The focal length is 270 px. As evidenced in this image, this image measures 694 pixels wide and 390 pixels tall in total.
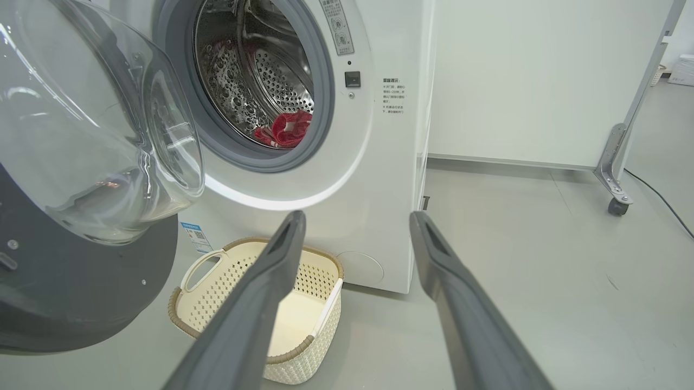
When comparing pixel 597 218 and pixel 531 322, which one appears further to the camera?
pixel 597 218

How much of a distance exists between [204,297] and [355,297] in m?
0.30

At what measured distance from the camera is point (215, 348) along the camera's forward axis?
0.182ft

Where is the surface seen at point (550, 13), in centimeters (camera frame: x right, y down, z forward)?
(51.9, -51.2, 63.8)

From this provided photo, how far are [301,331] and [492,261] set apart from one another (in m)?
0.47

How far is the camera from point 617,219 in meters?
0.70

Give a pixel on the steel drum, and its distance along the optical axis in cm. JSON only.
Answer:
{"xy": [255, 71], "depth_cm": 69.9}

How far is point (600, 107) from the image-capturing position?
71.5 cm

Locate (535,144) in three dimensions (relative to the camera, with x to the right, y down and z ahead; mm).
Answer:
(601, -223, 821)

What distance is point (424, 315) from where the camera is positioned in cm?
52.9

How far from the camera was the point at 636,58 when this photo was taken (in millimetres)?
632

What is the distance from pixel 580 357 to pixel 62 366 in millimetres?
957

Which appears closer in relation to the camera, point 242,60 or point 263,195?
point 263,195

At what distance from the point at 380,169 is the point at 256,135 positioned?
28.0 centimetres

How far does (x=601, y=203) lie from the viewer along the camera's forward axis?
0.77 m

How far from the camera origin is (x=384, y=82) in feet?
1.05

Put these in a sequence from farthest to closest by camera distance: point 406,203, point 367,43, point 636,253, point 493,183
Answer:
point 493,183, point 636,253, point 406,203, point 367,43

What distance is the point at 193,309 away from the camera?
45.8 centimetres
